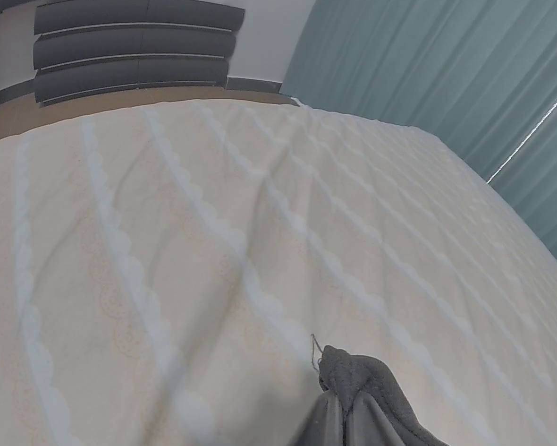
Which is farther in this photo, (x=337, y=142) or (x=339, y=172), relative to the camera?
(x=337, y=142)

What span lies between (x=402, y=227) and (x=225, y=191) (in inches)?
8.52

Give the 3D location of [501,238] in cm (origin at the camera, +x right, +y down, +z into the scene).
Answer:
(48.6, 1.4, 40.3)

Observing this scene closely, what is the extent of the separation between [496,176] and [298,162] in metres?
1.221

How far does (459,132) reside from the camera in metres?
1.047

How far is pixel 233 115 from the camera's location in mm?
368

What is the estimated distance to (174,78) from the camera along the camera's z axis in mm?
1472

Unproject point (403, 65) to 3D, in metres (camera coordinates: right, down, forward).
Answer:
(0.652, -0.948, 1.206)

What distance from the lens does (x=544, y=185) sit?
73.6cm

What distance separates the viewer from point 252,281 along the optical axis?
0.178m

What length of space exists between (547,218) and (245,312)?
1421 millimetres

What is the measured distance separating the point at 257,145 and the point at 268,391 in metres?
0.280

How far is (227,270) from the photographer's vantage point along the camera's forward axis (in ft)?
0.578

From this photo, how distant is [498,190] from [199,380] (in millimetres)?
1421

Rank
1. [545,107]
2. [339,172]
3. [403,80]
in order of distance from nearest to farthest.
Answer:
[339,172] < [545,107] < [403,80]

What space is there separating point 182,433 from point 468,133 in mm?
1481

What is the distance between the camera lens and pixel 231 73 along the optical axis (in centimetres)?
173.5

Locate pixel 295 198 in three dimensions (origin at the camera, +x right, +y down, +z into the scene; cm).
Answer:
(1.7, -2.6, 26.4)

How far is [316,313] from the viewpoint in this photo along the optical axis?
17.0 cm

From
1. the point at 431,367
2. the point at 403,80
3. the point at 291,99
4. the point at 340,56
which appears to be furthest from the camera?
the point at 291,99

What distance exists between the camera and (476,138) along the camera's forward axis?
981mm

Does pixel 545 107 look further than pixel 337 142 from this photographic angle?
Yes

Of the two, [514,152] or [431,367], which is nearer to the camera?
[431,367]
